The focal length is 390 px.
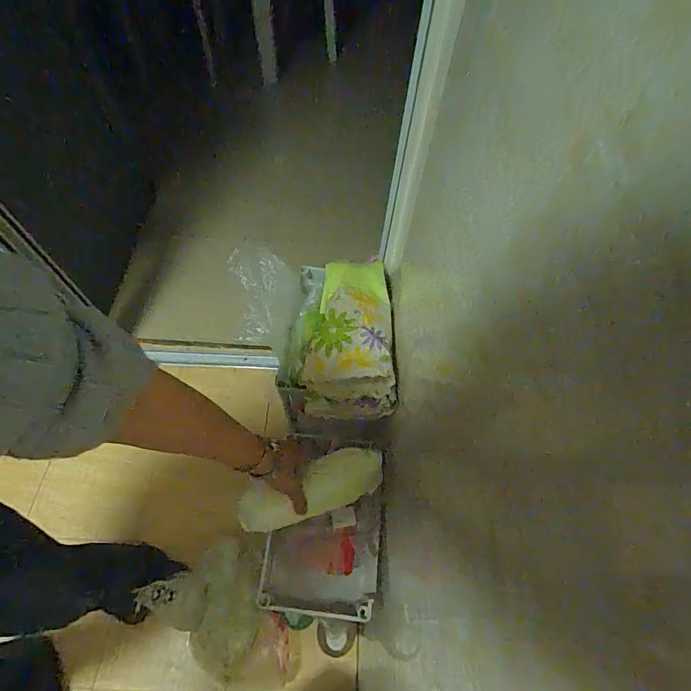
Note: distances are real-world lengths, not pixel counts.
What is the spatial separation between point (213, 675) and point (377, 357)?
0.880 meters

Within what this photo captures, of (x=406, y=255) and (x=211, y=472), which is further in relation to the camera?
(x=211, y=472)

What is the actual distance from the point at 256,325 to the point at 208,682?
855 mm

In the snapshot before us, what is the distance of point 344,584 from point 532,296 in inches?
23.06

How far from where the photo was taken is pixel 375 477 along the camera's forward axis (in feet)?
1.952

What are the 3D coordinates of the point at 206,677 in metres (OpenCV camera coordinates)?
(-0.323, 0.772, 0.911)

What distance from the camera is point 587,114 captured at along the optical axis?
1.612 ft

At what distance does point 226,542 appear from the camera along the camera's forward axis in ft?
3.204

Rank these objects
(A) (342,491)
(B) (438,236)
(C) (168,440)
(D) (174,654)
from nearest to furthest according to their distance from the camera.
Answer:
(C) (168,440), (A) (342,491), (B) (438,236), (D) (174,654)

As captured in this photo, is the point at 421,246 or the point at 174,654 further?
the point at 174,654

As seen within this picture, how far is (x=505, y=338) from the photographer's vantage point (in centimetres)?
73.2

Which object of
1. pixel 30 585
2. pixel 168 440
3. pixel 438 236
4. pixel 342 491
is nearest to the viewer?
pixel 168 440

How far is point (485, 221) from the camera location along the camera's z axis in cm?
68.5

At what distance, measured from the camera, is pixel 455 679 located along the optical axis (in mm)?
844

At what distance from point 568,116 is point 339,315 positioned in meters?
0.413

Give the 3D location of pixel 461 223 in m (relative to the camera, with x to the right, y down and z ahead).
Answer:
(0.210, -0.221, 0.710)

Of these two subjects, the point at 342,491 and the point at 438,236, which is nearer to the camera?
the point at 342,491

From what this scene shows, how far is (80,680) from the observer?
35.32 inches

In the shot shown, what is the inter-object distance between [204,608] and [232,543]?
0.141 meters

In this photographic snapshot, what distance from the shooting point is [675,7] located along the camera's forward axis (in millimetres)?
352

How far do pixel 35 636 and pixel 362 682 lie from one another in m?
0.731

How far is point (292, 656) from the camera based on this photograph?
0.913 metres

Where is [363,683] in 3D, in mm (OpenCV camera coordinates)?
(39, 757, 877)
